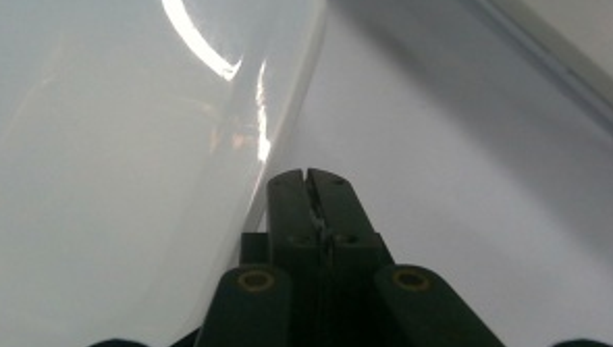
The point at (84, 23) has a depth from the camera of 17.2 cm.
When the point at (505, 302) and the point at (510, 32) are compared by camera distance, the farther is the point at (510, 32).
The actual distance between the point at (510, 32) and the point at (505, 302) is close to 10.5 cm.
Measured in 3D, the distance from the point at (167, 302) to the point at (84, 23) is 11.4 cm.
The point at (240, 115) and the point at (287, 169) sit about 2.7 cm from each other.
